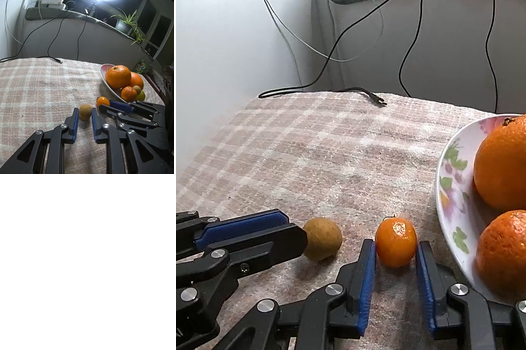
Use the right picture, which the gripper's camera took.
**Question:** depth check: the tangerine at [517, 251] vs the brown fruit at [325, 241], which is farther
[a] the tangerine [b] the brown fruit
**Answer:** [b]

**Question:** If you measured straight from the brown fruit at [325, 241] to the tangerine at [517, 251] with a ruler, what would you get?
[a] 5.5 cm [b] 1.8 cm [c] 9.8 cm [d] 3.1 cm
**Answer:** [c]

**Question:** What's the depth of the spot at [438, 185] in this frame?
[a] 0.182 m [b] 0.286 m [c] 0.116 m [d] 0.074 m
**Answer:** [c]

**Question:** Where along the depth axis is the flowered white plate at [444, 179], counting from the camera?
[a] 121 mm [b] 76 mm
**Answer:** [a]

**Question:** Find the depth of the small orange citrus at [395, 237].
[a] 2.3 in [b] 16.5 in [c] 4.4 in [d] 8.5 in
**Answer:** [c]

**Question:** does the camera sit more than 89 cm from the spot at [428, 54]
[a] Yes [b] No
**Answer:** [b]

